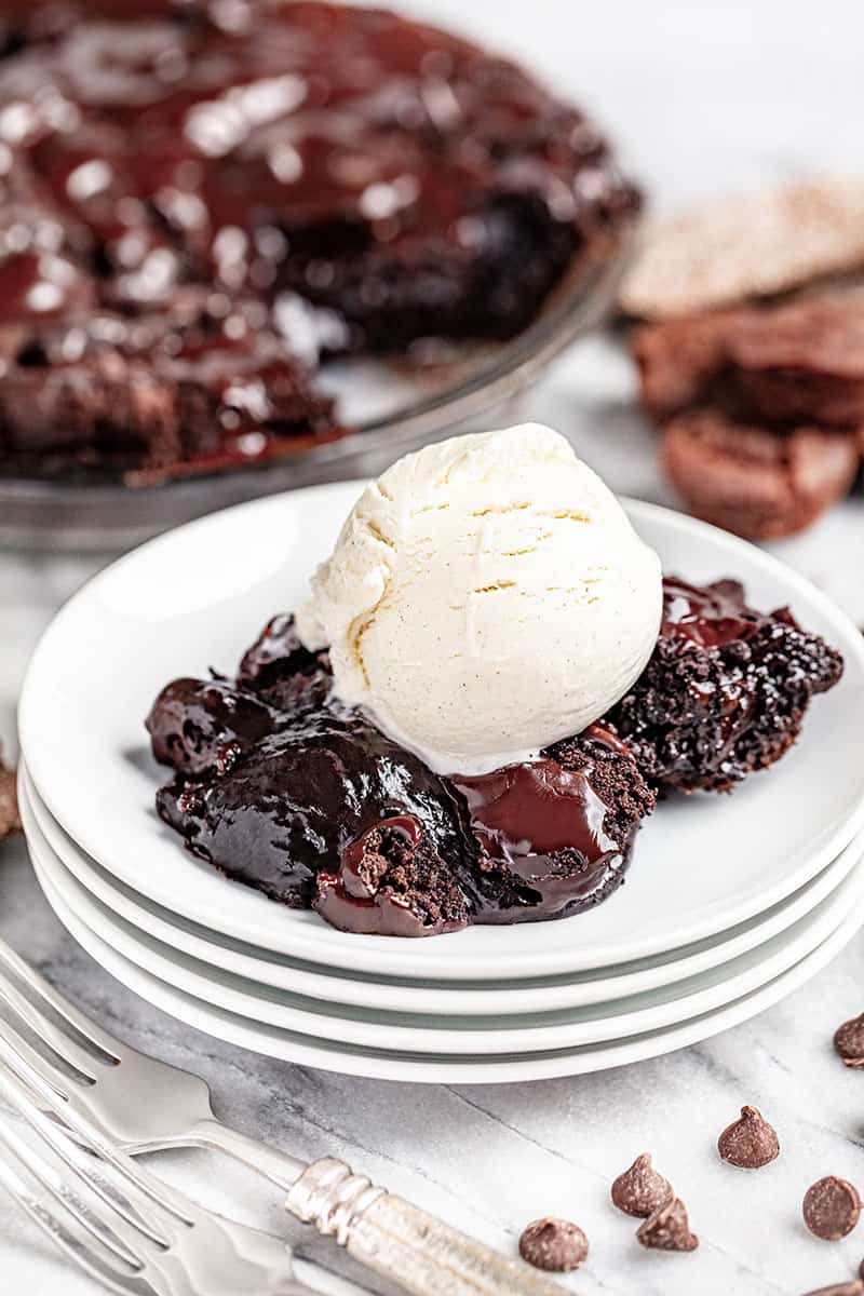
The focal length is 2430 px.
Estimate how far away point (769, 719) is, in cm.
45.9
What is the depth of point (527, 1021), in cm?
41.0
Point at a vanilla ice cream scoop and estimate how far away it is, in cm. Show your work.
Pixel: (485, 601)
Edge pixels: (337, 688), (624, 517)
Span in the image = √((624 - 337)² + (688 - 517)²) = 334 px
Actual span ≈ 6.2 cm
Depth = focal length · actual span / span in the image = 2430 · 6.2 / 334 = 45.1 cm
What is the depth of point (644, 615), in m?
0.451
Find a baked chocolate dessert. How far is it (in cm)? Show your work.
Pixel: (488, 827)
Edge pixels: (173, 827), (836, 682)
Span in the image = √((836 - 173)² + (827 - 682)²) = 679 px
Actual span ≈ 12.2 cm
Depth = focal length · actual span / span in the image = 2430 · 12.2 / 679 = 43.7 cm
